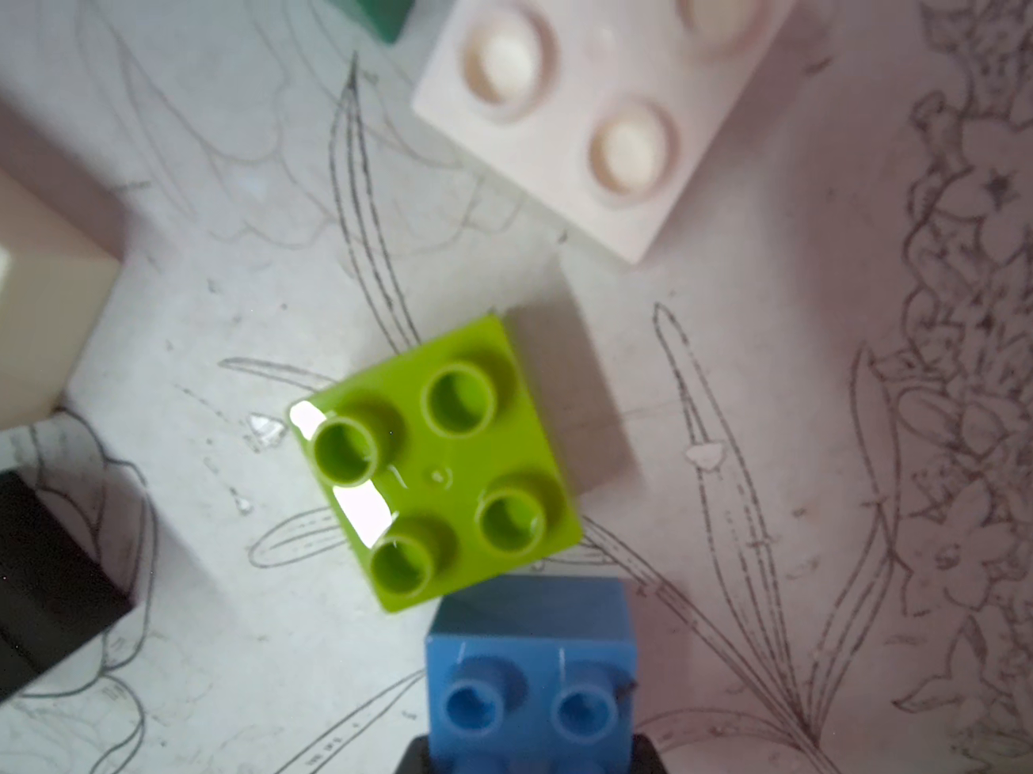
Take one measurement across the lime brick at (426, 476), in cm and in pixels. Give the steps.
Actual span ~ 3.0 cm
Opposite edges: (338, 517), (541, 424)
Apparent span = sqrt((541 - 338)**2 + (517 - 424)**2) = 223 px
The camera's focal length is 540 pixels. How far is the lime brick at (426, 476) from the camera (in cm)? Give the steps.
Distance = focal length * actual span / apparent span = 540 * 3.0 / 223 = 7.3 cm
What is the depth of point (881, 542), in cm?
9.2
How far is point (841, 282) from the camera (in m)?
0.081
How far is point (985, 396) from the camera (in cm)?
8.4
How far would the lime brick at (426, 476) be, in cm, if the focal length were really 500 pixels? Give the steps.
Distance = focal length * actual span / apparent span = 500 * 3.0 / 223 = 6.7 cm
